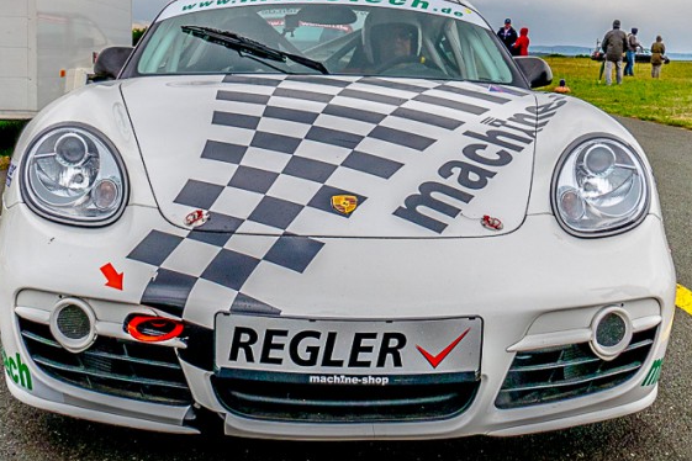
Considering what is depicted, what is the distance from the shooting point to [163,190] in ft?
6.91

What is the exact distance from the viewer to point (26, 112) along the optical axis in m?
7.42

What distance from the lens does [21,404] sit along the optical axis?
2.51 m

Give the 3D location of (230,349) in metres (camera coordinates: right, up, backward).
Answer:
(-0.24, -0.25, -1.87)

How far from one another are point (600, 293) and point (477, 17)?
183cm

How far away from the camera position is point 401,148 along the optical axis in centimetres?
230

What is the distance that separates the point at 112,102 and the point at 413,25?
4.24 feet

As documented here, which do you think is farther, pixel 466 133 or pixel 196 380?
pixel 466 133

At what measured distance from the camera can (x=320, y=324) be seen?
73.5 inches

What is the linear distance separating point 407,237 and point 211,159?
21.7 inches

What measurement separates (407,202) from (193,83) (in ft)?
3.16

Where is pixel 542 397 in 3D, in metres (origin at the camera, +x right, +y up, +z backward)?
(0.44, -0.37, -2.02)

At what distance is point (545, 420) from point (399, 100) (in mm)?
1034

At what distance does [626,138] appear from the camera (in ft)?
7.85

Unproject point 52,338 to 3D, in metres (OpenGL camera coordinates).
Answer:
(-0.65, -0.24, -1.97)

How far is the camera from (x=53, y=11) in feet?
25.6

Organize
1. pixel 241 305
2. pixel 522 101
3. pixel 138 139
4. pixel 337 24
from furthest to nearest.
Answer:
pixel 337 24
pixel 522 101
pixel 138 139
pixel 241 305

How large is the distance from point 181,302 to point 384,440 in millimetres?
538

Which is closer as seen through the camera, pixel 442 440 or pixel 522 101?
pixel 442 440

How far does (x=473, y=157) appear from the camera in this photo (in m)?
2.30

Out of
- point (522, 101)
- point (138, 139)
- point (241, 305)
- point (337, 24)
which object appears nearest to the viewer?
point (241, 305)

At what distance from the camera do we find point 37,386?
2.03 meters
